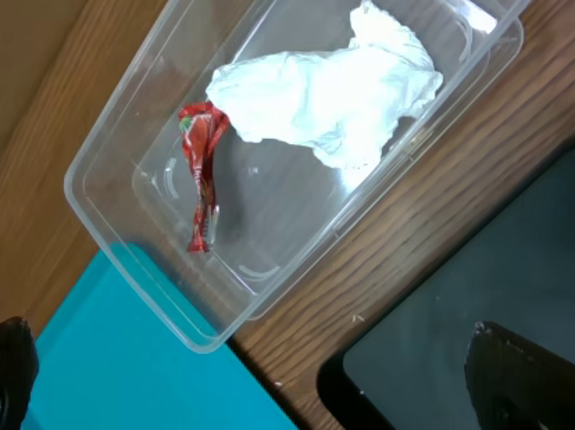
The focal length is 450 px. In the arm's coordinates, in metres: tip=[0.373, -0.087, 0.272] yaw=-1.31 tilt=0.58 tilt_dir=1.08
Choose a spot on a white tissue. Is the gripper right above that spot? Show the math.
White tissue: at (322, 101)
Spot straight below the gripper: (406, 209)
Offset right in the picture ≈ -0.058 m
Offset up in the picture ≈ 0.082 m
Picture right, in the arm's axes = (cos(yaw), sin(yaw)) = (cos(-1.31), sin(-1.31)) = (0.258, -0.966)
Picture up, in the arm's axes = (-sin(yaw), cos(yaw)) = (0.966, 0.258)
Move = offset right * picture right + offset up * picture up = -0.058 * (0.258, -0.966) + 0.082 * (0.966, 0.258) = (0.064, 0.077) m
New position = tip + move = (0.373, -0.087) + (0.064, 0.077) = (0.437, -0.010) m
Length of the move = sqrt(0.064^2 + 0.077^2) = 0.100 m
Lined up (within 0.02 m)? 0.100 >= 0.02, so no
